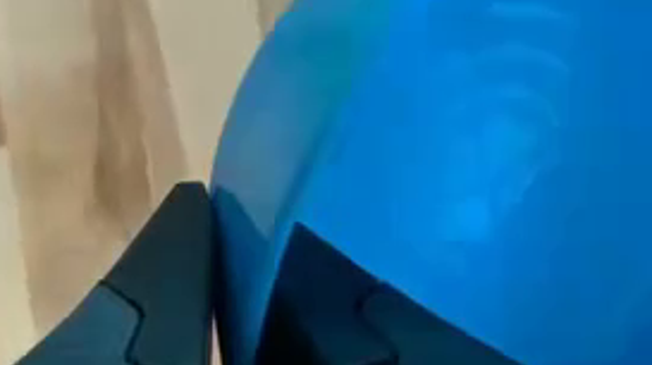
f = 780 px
Ranking the spot at pixel [58, 332] and the blue bowl at [591, 122] by depth, the farther comes out as the blue bowl at [591, 122].
The distance between the lens and the spot at pixel [168, 282] is 74 millimeters.
The spot at pixel [134, 72] sits 246 millimeters from the camera.
Of the spot at pixel [230, 36] and the spot at pixel [251, 246], the more distant from the viewpoint is the spot at pixel [230, 36].
The spot at pixel [388, 349] appears at a camera distance of 68 millimeters.
